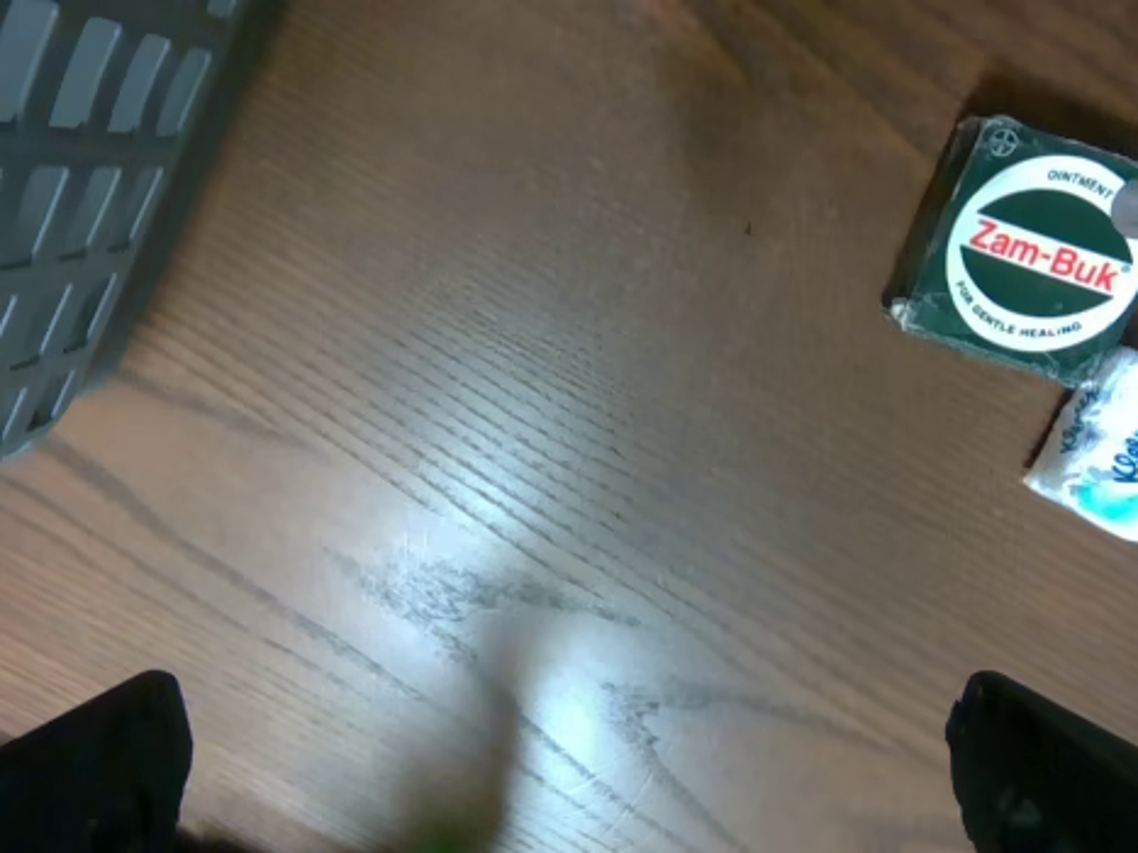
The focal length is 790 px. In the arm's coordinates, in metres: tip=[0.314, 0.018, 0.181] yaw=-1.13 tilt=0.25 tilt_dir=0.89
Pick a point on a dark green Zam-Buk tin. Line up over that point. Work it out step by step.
Dark green Zam-Buk tin: at (1051, 227)
Spot straight below the gripper: (617, 410)
Offset right in the image ≈ 0.125 m
Offset up in the image ≈ 0.064 m
Image right, in the arm's axes = (cos(yaw), sin(yaw)) = (cos(-1.13), sin(-1.13)) = (0.427, -0.904)
Image up, in the arm's axes = (-sin(yaw), cos(yaw)) = (0.904, 0.427)
Move = offset right · image right + offset up · image up = 0.125 · (0.427, -0.904) + 0.064 · (0.904, 0.427) = (0.111, -0.086) m
New position = tip + move = (0.314, 0.018) + (0.111, -0.086) = (0.425, -0.068) m
Distance to move = √(0.111² + (-0.086)²) = 0.140 m
Lined up to begin with (within 0.02 m)? 0.140 ≥ 0.02, so no
